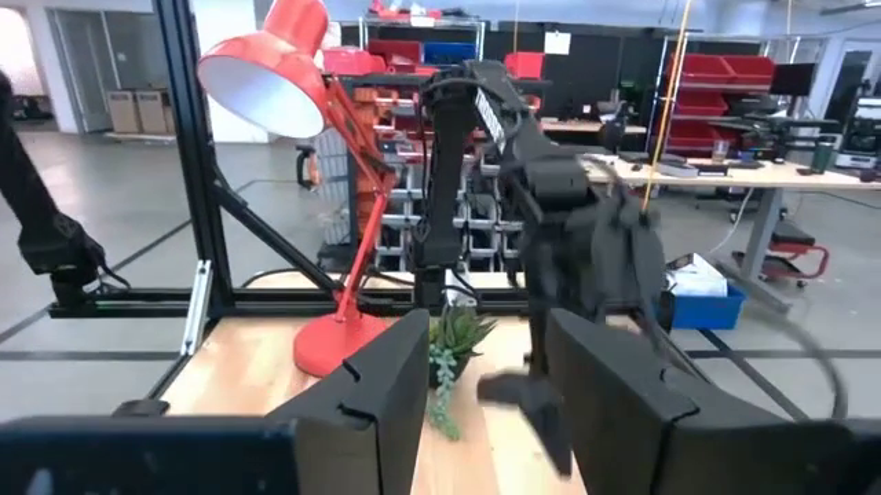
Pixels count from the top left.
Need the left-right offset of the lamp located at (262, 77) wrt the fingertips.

17.9 centimetres left.

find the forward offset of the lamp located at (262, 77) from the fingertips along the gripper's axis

About 34.8 centimetres.

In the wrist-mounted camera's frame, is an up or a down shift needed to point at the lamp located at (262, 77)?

Up.

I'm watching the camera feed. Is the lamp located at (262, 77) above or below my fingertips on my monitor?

Above.

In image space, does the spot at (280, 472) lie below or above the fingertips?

Below.

